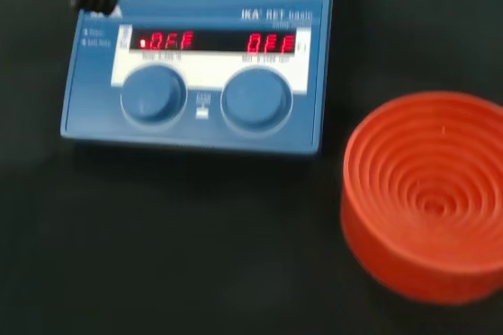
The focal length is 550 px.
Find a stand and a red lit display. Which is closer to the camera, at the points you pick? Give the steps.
Stand: pixel (426, 205), depth: about 28.4 cm
Red lit display: pixel (213, 40), depth: about 33.2 cm
Comparison: 28.4 < 33.2
Answer: stand
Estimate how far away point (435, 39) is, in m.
0.36
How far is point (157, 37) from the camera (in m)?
0.34
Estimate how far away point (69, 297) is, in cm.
30.5
